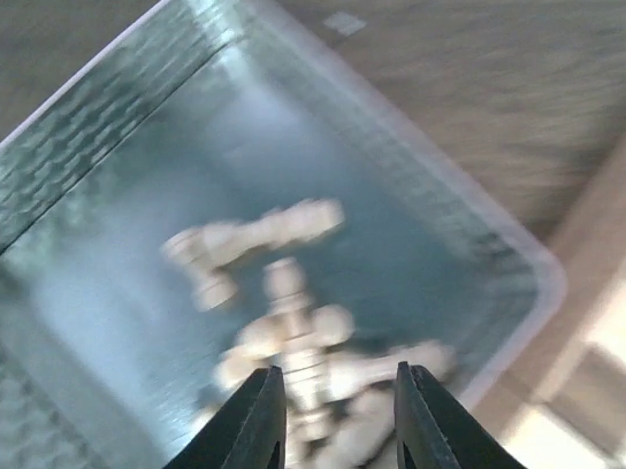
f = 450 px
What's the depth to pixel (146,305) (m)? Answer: Approx. 0.197 m.
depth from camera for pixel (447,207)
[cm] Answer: Approx. 17.3 cm.
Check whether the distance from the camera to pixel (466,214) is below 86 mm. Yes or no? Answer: No.
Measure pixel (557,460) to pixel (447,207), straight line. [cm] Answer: Approx. 9.8 cm.
